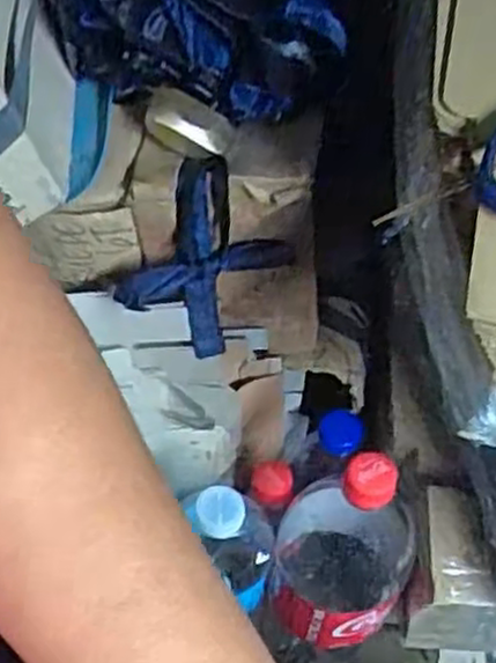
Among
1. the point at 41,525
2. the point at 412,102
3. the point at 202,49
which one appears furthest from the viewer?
the point at 202,49

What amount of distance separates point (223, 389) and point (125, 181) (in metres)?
0.16

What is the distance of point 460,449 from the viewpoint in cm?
57.4

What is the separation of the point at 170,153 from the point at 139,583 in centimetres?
35.5

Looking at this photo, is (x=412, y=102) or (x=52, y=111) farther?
(x=52, y=111)

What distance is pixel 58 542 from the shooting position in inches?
8.46

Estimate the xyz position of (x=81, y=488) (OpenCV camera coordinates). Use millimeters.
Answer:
(-44, 42, 220)

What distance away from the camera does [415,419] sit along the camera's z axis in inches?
23.96

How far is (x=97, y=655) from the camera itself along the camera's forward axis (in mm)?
210

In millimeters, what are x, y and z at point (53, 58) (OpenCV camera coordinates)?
(-116, -159, 539)

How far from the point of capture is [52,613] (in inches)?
8.44

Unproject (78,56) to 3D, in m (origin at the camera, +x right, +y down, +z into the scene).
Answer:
(-0.103, -0.164, 0.551)

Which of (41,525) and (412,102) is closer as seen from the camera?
(41,525)

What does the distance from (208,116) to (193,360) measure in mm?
156

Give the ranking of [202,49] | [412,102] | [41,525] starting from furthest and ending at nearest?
[202,49] → [412,102] → [41,525]

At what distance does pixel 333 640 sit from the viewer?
569 millimetres

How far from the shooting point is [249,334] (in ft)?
1.97

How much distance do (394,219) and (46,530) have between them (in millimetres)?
250

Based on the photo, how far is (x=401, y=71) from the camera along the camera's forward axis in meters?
0.47

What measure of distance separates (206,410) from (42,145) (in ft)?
0.68

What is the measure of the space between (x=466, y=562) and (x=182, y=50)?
0.36 meters

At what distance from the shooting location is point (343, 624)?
0.55 metres
